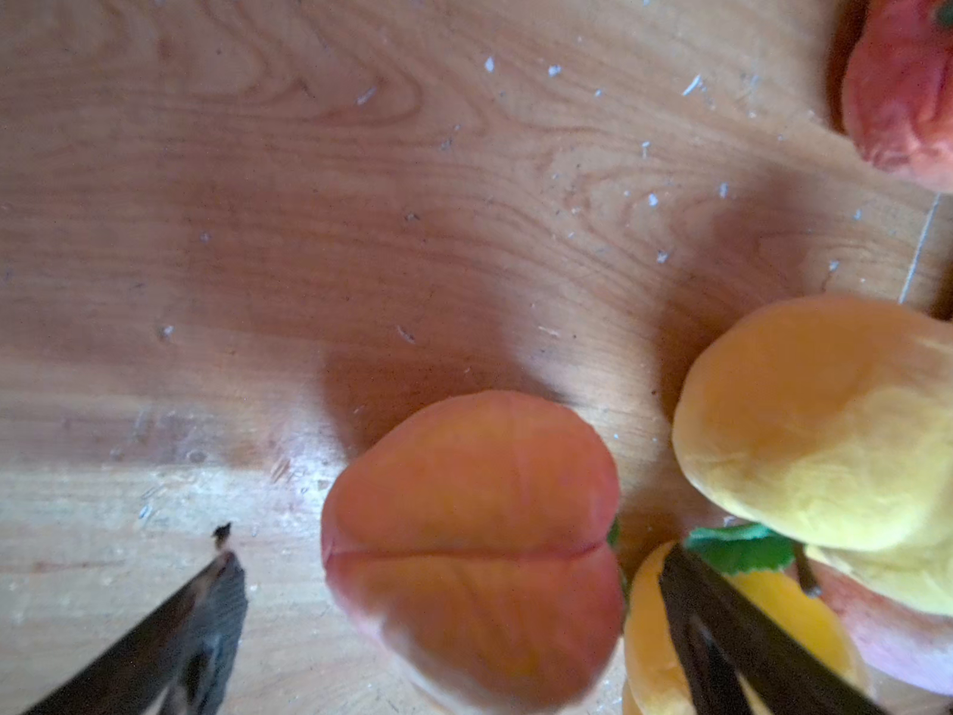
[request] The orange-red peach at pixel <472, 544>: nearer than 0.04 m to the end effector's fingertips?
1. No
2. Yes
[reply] 2.
